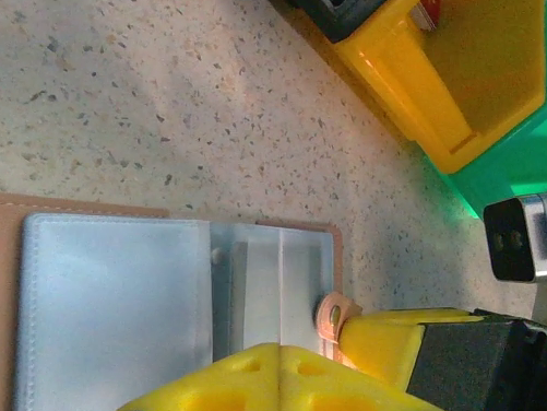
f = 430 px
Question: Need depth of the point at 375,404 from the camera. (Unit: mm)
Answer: Approximately 66 millimeters.

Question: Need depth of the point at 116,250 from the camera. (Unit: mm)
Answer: Approximately 130 millimeters.

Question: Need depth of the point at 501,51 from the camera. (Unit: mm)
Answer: Approximately 266 millimeters.

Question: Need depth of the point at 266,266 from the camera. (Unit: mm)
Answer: Approximately 171 millimeters.

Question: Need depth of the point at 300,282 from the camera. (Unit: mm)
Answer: Approximately 186 millimeters.

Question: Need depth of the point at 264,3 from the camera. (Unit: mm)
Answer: Approximately 198 millimeters.

